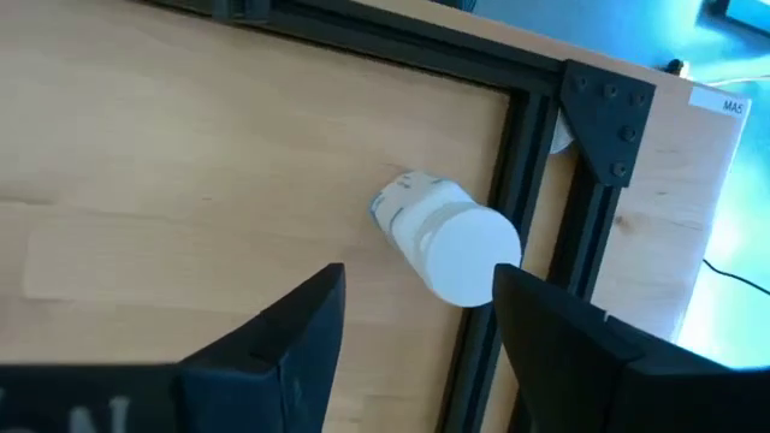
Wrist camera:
* **the white bottle at (439, 235) horizontal offset from tool tip:** right by 0.4 inches
* **approach-axis distance from the jaw tips to the white bottle at (439, 235):** 1.6 inches
